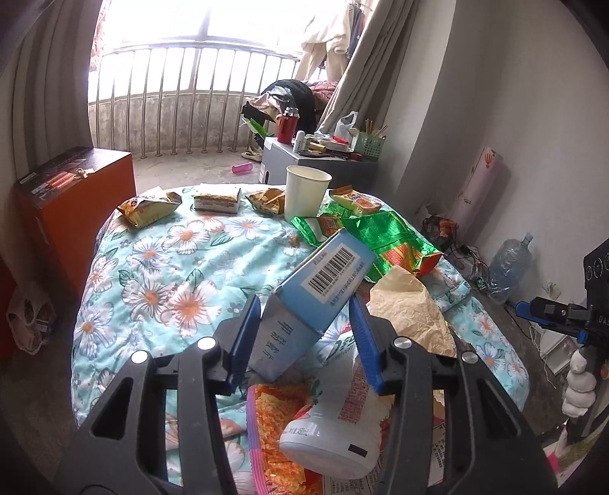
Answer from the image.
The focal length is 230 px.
1. The barcode at [319, 281] is how far from the camera (inches)? Answer in a sentence.
The depth of the barcode at [319, 281] is 4.4 inches.
2. Distance of the spot at [250, 391] from the lens (inches)? Answer in a sentence.
Seen from the camera, the spot at [250, 391] lies at a depth of 6.6 inches.
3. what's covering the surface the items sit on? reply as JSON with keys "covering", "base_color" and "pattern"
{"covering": "cloth", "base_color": "light blue", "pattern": "floral"}
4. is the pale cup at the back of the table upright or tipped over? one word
Upright
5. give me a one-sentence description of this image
A robot gripper's black and blue jaws are around a light blue box on a cluttered table with a floral cloth, with snack packets, a white cup and a white bottle nearby and a railing by a bright window behind.
6. how far away is the white bottle at [343, 426] from the camera in this shot
Use inches. Answer in a sentence.
The picture puts the white bottle at [343, 426] at a depth of 4.0 inches.
